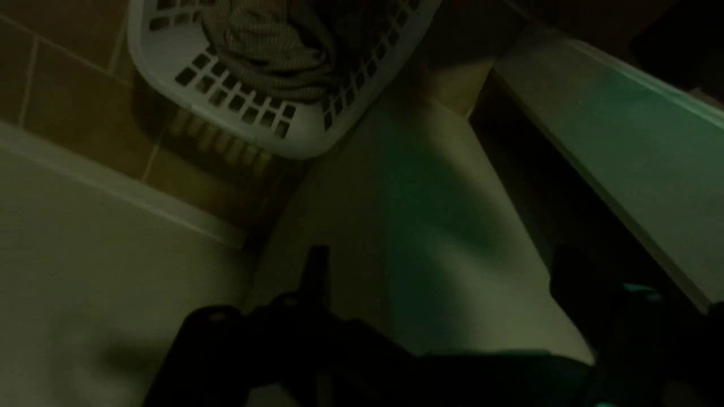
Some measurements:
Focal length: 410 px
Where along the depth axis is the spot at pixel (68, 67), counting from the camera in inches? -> It's roughly 38.9 inches from the lens.
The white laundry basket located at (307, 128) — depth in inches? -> I'd estimate 33.8 inches.
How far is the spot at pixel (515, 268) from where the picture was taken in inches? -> Estimated at 19.9 inches.
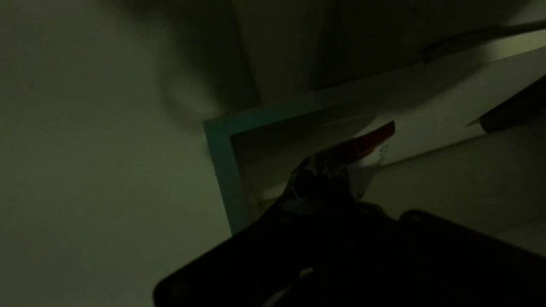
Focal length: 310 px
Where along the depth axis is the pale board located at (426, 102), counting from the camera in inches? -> It's roughly 10.4 inches from the lens.
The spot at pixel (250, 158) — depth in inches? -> I'd estimate 9.6 inches.
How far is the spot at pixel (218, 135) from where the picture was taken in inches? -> Estimated at 7.3 inches.
